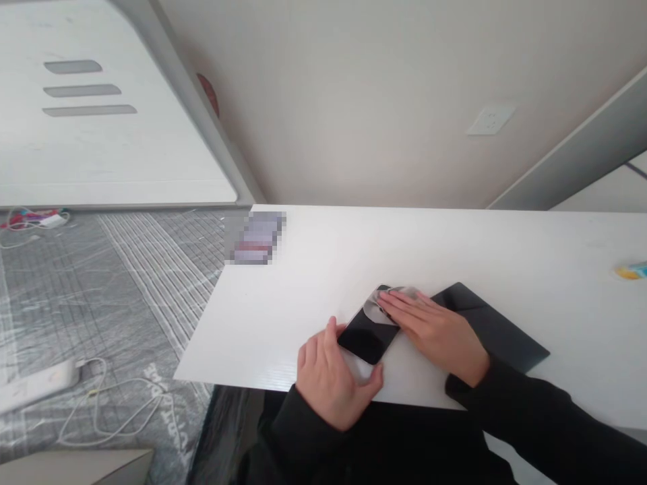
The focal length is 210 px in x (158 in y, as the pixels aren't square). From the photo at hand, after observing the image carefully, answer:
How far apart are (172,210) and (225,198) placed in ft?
0.761

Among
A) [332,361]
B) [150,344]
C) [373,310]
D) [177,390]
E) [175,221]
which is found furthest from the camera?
[175,221]

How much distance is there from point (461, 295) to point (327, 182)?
661mm

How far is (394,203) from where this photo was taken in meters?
0.915

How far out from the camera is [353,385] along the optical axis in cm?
25.7

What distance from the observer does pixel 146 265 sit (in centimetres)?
65.8

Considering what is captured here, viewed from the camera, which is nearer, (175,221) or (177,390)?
(177,390)

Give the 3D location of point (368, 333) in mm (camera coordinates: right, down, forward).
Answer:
(135, 361, 630)

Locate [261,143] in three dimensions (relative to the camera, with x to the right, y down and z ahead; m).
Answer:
(-0.198, -0.420, 0.697)

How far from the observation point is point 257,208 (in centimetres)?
51.8

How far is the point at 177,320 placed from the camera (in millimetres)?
537

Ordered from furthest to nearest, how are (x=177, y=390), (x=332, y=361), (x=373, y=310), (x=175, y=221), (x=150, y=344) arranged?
(x=175, y=221) > (x=150, y=344) > (x=177, y=390) > (x=373, y=310) > (x=332, y=361)

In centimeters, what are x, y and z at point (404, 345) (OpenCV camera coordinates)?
(11.8, 20.1, 30.9)

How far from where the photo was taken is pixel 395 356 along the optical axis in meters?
0.299

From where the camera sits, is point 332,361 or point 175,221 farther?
point 175,221

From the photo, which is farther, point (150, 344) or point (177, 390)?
point (150, 344)

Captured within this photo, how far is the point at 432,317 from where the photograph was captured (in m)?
0.280

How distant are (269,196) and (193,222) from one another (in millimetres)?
306

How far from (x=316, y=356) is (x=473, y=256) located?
0.364 metres

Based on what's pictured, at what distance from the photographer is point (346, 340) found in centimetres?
64.6

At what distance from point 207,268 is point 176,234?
0.750 feet

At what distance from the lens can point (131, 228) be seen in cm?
77.3

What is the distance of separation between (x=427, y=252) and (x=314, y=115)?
2.017ft
